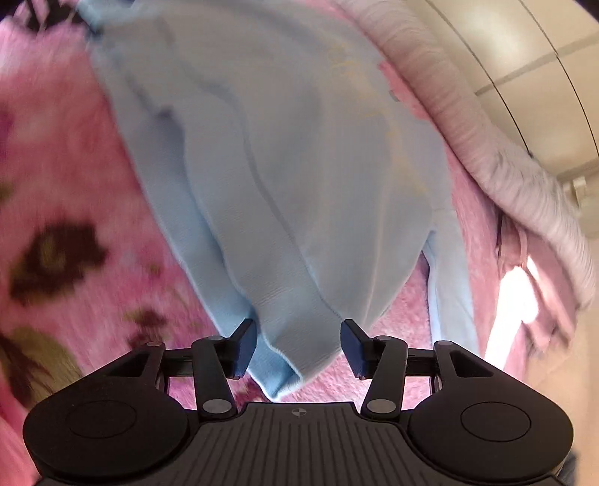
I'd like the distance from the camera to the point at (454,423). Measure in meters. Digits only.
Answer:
0.047
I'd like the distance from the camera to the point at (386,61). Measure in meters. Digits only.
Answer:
0.515
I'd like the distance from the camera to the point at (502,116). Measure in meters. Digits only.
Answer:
1.302
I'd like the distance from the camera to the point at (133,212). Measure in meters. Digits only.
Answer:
0.159
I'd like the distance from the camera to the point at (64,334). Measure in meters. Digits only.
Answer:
0.113
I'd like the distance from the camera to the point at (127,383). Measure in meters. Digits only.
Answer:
0.061
